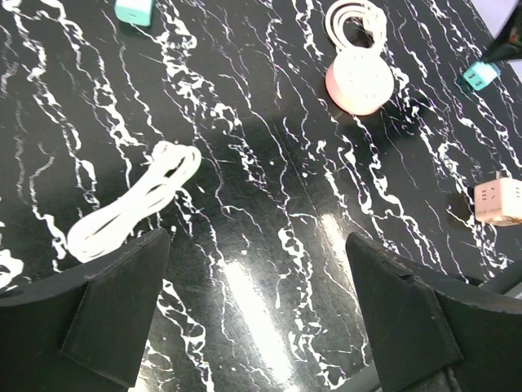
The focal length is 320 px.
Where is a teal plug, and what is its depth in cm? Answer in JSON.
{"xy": [134, 14], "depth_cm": 41.8}
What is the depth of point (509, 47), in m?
0.43
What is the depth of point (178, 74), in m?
0.43
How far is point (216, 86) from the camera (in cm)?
44.2
